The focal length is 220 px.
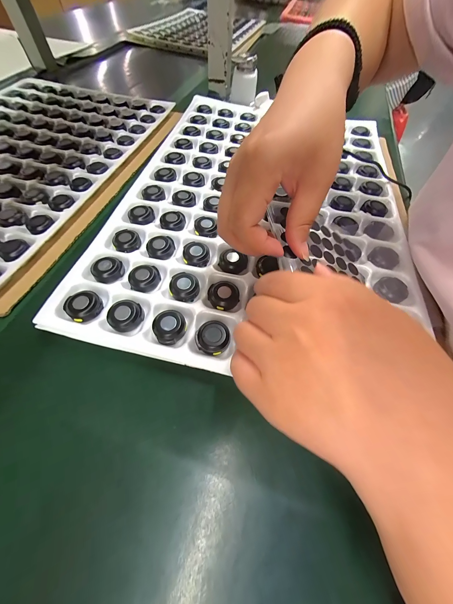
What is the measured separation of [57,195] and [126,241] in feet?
0.482

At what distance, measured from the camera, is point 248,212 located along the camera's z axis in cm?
14.1

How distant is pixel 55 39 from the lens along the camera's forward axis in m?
0.665

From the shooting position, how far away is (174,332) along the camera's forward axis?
194mm

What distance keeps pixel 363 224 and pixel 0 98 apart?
71.3 centimetres

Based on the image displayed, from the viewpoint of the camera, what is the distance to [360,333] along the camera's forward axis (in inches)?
3.76

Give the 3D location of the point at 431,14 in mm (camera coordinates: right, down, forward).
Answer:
(172, -240, 185)

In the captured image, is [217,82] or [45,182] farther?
[217,82]

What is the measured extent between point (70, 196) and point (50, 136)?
0.580 ft

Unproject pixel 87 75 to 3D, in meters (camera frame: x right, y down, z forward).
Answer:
(-0.377, -0.613, 0.593)

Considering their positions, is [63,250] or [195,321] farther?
[63,250]

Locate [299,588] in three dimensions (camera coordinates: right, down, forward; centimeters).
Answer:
(8.5, 33.3, 25.7)

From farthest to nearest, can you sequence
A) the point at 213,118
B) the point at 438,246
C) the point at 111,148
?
the point at 213,118
the point at 111,148
the point at 438,246

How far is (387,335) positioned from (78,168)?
435 mm

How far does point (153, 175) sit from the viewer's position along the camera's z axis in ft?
1.020

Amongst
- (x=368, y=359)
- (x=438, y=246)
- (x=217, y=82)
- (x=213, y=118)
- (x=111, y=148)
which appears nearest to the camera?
(x=368, y=359)

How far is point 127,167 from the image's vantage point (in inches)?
13.83

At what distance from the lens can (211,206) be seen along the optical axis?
0.930 feet

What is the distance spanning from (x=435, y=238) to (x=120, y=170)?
1.354 feet

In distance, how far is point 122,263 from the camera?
0.236 meters

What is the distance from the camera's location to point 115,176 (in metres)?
0.335

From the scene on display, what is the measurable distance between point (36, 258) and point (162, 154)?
0.755 feet

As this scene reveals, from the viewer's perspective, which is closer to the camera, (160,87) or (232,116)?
(232,116)
